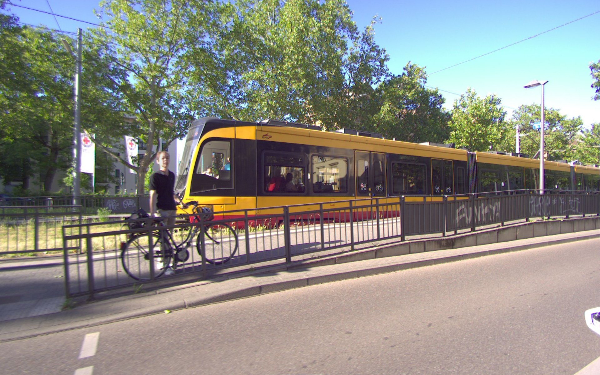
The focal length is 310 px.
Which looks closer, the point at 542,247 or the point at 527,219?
the point at 542,247

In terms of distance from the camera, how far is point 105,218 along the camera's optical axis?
1210 cm

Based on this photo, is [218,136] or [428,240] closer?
[428,240]

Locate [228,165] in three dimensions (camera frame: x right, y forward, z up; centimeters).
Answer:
(-207, 858, 64)

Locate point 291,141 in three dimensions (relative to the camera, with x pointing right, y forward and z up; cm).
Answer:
(-34, 960, 146)

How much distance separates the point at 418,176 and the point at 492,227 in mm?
4374

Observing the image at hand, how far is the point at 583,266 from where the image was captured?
20.2 ft

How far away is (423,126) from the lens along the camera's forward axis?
37142 millimetres

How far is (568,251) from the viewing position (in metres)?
7.63

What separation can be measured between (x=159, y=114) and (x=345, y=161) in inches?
750

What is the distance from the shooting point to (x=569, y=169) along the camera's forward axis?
798 inches

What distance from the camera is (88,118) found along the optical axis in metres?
22.8

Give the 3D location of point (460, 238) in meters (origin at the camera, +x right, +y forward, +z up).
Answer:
(3.92, 7.61, -1.17)

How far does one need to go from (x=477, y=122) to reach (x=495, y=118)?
1.97 metres

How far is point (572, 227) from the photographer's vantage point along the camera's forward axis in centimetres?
1101

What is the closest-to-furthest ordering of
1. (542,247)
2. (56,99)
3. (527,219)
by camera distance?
1. (542,247)
2. (527,219)
3. (56,99)

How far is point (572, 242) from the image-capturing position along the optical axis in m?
8.75

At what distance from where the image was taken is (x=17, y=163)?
41317 millimetres

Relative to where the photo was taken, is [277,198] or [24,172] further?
[24,172]

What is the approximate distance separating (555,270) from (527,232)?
395 centimetres

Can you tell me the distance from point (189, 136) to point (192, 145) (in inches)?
77.6

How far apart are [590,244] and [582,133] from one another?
48.7 metres

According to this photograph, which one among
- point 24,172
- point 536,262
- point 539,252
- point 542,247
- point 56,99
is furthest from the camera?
point 24,172
